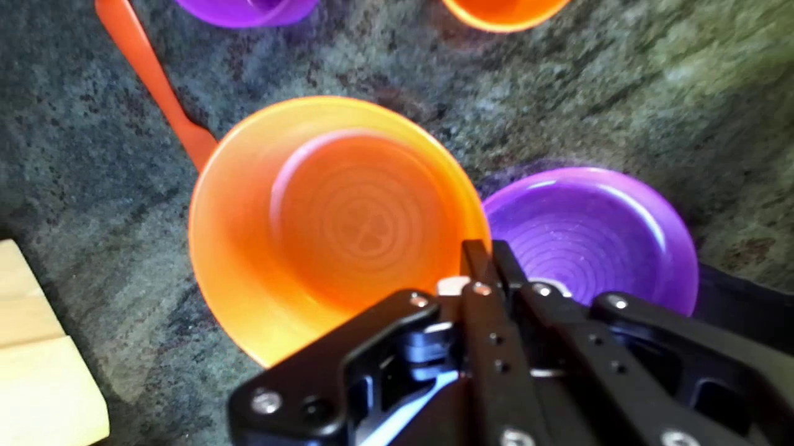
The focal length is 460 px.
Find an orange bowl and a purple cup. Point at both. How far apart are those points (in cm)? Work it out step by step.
Orange bowl: pixel (337, 209), depth ≈ 20.9 cm
Purple cup: pixel (593, 231), depth ≈ 33.1 cm
Offset across the image ≈ 17.0 cm
Depth offset = 33.1 − 20.9 = 12.2 cm
Straight-line distance = √(offset across the image² + depth offset²) = √(17.0² + 12.2²) = 20.9 cm
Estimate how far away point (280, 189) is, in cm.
20.5
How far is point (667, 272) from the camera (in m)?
0.329
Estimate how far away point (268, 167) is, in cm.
19.5
